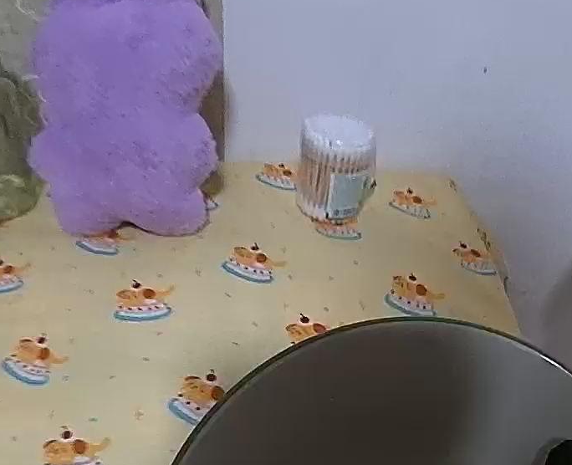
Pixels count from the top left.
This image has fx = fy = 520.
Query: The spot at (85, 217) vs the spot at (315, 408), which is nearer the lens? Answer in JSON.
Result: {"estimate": "spot at (315, 408)"}
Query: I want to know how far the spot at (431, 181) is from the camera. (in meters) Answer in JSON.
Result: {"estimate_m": 0.475}
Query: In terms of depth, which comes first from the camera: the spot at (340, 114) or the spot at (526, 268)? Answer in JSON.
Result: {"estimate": "spot at (340, 114)"}
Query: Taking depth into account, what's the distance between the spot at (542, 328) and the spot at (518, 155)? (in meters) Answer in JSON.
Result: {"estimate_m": 0.295}
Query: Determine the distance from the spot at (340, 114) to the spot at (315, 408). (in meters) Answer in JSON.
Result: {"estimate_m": 0.368}
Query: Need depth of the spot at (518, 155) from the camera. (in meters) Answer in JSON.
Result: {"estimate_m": 0.486}
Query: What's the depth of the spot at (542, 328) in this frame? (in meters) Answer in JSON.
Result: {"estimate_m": 0.659}
